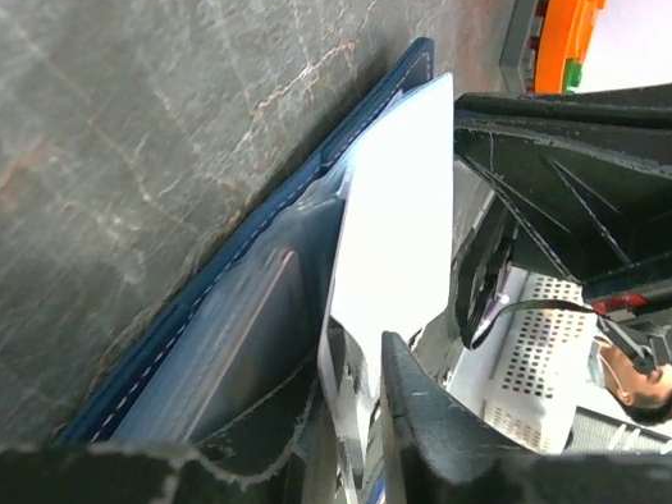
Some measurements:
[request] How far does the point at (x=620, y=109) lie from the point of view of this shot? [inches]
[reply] 6.8 in
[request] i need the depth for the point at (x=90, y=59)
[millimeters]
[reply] 69 mm
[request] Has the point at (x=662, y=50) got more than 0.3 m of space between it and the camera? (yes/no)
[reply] Yes
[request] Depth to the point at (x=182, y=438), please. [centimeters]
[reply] 8.7 cm
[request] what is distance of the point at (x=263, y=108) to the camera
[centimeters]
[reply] 10.3 cm
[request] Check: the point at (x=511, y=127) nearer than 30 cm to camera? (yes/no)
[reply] Yes
